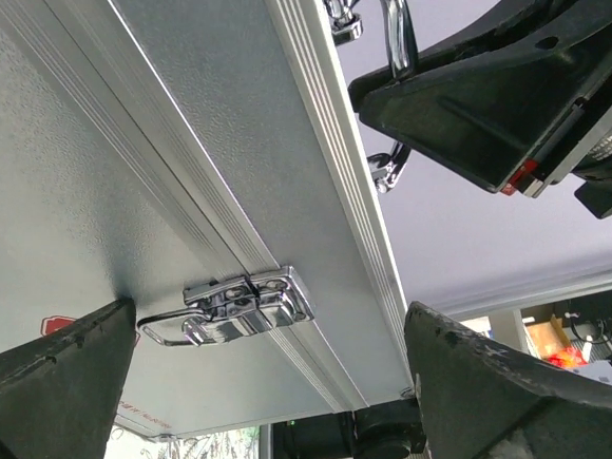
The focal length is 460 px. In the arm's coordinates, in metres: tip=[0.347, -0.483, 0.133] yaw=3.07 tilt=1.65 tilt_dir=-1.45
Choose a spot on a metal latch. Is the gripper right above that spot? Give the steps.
Metal latch: pixel (240, 307)
Spot straight below the gripper: (264, 310)
Gap right in the picture ≈ -0.011 m
Gap up in the picture ≈ -0.008 m
Picture right, in the arm's axes = (cos(yaw), sin(yaw)) = (cos(3.07), sin(3.07)) = (-0.997, 0.072)
Picture up, in the arm's axes = (-sin(yaw), cos(yaw)) = (-0.072, -0.997)
Move = gap right · picture right + gap up · picture up = -0.011 · (-0.997, 0.072) + (-0.008) · (-0.072, -0.997) = (0.012, 0.007) m
Goal = tip + move = (0.347, -0.483) + (0.012, 0.007) = (0.359, -0.476) m
Distance to move = √(0.012² + 0.007²) = 0.014 m
Lined up (within 0.02 m)? 0.014 < 0.02, so yes
